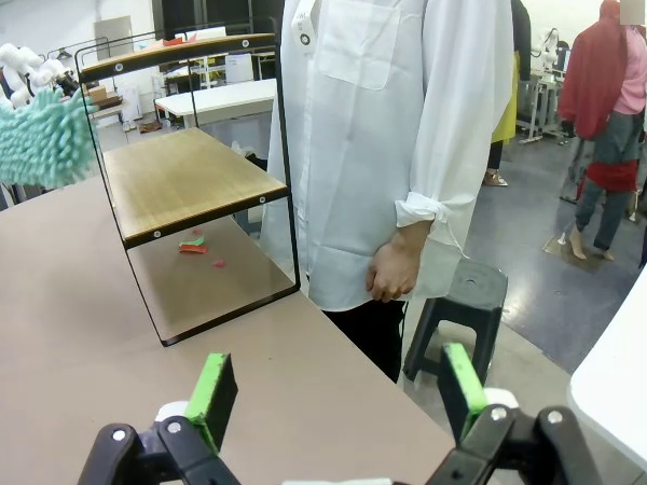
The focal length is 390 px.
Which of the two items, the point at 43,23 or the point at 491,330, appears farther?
the point at 43,23

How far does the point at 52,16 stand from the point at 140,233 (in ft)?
21.826

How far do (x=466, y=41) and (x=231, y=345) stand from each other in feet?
1.665

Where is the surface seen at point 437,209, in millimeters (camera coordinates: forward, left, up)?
(550, -166, 48)

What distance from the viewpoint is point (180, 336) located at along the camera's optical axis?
47.6 cm

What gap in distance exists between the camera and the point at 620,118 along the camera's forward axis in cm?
150.6

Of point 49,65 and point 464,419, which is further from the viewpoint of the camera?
point 49,65

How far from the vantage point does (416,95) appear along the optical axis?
0.542m

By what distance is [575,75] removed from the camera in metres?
1.616

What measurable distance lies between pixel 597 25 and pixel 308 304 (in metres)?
2.100

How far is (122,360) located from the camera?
44.2 centimetres

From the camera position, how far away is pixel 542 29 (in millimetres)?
3919

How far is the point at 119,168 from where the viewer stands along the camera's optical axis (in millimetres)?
575

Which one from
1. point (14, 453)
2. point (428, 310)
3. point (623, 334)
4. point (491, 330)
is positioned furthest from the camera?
point (428, 310)

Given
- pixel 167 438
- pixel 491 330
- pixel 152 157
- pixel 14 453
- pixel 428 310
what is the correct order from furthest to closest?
pixel 428 310, pixel 491 330, pixel 152 157, pixel 14 453, pixel 167 438

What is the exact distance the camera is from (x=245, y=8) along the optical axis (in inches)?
259.38

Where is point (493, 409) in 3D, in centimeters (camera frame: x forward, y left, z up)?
(9.0, -4.5, -4.4)

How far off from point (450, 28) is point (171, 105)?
5.876ft

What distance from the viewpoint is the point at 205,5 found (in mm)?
5958

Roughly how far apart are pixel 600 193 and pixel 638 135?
1.359 feet

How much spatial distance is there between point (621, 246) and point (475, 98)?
2363 millimetres

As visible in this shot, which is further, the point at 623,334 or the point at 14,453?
the point at 623,334

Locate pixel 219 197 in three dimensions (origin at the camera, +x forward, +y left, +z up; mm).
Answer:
(452, 124, 54)
